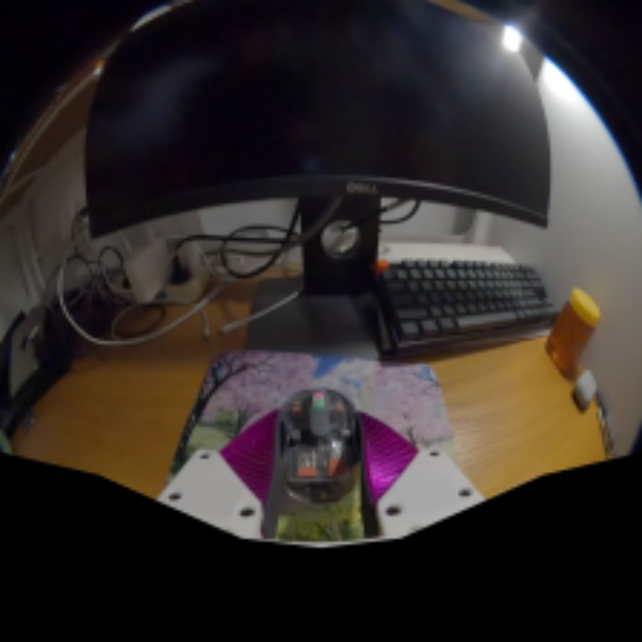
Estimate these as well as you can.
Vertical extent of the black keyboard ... 7.0 cm
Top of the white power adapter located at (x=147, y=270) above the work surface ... 10.3 cm
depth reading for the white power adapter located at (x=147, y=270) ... 32.0 cm
